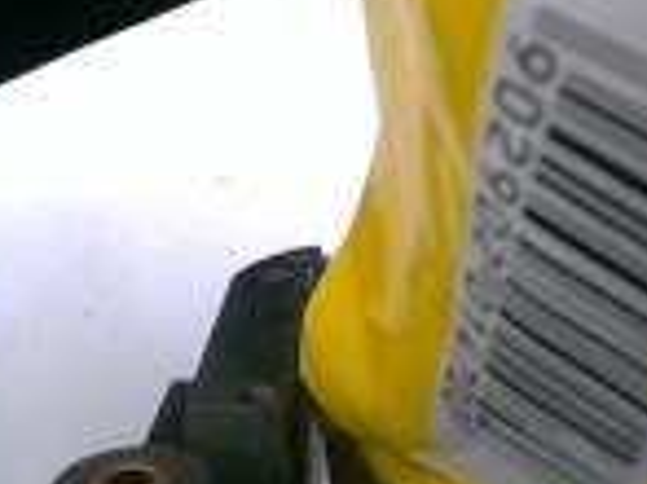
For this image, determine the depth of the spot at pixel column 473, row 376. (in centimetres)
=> 6.6
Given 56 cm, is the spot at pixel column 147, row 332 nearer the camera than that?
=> Yes
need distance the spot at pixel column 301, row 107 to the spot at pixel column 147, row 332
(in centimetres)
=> 9.6
